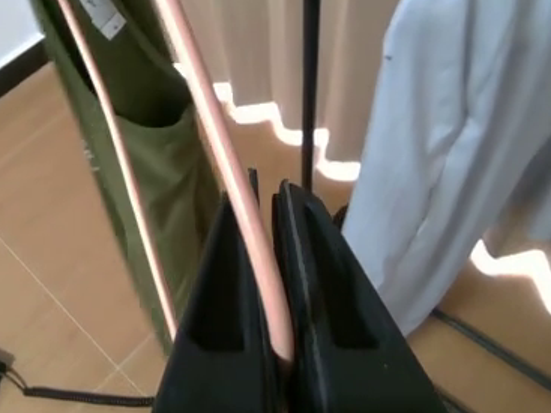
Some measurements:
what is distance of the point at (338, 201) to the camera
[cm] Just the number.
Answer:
125.1
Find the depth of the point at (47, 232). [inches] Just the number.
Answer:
51.9
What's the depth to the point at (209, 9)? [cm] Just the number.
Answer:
110.5
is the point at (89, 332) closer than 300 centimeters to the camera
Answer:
Yes.
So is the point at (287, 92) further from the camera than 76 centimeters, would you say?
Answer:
Yes.
